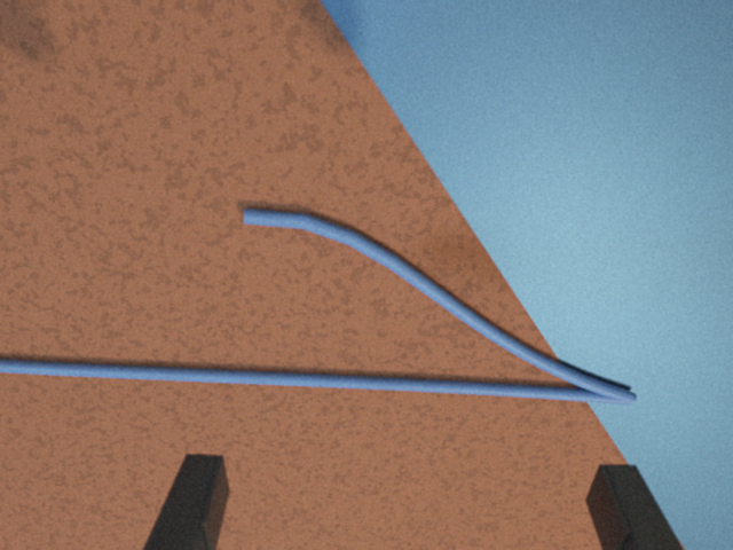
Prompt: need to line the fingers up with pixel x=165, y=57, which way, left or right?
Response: left

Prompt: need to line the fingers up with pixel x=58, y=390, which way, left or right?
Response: left

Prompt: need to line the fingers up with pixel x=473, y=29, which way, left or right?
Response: right

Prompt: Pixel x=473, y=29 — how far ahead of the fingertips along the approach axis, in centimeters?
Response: ~10.1 centimeters

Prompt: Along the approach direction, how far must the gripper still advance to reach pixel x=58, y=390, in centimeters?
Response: ~9.0 centimeters

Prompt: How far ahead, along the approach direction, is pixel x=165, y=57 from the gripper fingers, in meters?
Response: ~0.096 meters

